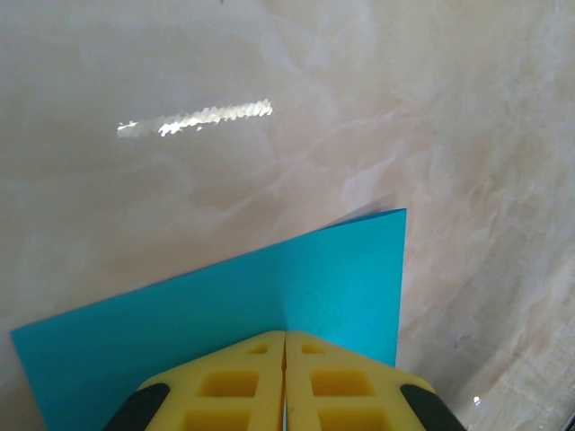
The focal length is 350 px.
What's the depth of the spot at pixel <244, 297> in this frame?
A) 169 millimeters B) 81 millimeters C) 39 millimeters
B
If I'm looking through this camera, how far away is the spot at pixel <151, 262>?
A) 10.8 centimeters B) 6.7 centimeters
B
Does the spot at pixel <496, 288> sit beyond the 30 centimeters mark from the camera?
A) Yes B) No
B
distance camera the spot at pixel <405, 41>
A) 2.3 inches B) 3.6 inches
B
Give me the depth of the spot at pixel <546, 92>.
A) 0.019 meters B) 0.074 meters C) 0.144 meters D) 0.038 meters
C
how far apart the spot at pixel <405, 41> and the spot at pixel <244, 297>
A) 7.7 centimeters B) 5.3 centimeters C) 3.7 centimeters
A
